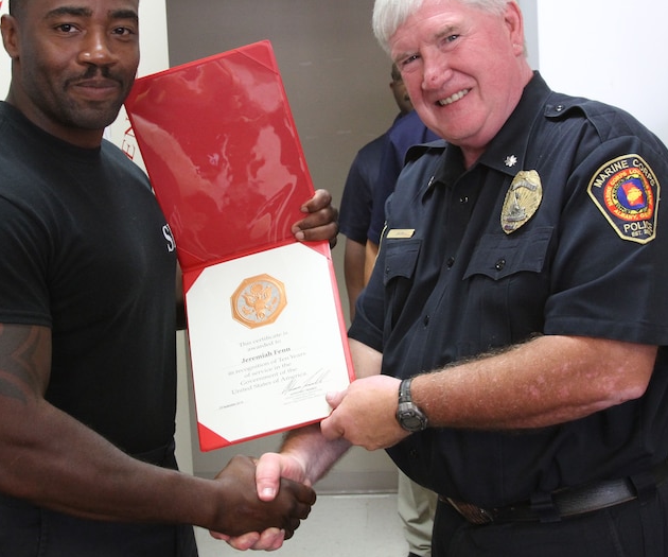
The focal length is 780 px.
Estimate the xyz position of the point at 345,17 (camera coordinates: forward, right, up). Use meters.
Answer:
(3.40, 0.05, 1.14)

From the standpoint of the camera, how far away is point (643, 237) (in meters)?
1.03

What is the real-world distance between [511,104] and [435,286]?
315 mm

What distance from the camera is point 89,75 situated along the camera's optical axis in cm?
118

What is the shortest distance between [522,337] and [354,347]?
0.39 metres

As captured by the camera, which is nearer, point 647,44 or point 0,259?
point 0,259

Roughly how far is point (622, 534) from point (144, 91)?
40.4 inches

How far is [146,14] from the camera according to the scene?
1.97m

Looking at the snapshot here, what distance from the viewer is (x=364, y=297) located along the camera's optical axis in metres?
1.47

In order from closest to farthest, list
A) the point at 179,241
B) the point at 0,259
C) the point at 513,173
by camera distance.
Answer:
the point at 0,259 < the point at 513,173 < the point at 179,241

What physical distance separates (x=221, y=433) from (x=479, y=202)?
586 mm

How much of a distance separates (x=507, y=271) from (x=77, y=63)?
71 cm

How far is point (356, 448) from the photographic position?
135 inches

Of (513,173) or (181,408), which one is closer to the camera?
(513,173)

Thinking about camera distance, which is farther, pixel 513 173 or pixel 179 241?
pixel 179 241

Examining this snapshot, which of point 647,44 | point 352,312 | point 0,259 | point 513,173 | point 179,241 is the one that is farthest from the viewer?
point 352,312

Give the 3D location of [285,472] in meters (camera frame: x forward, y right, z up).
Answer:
(1.38, -0.09, -0.34)

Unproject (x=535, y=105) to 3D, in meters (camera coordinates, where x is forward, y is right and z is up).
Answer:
(1.24, 0.32, 0.27)

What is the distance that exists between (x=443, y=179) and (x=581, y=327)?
40 centimetres

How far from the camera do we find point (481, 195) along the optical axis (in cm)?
124

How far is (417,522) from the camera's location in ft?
8.71

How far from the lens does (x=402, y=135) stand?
2.55 metres

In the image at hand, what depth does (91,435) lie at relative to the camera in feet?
3.63
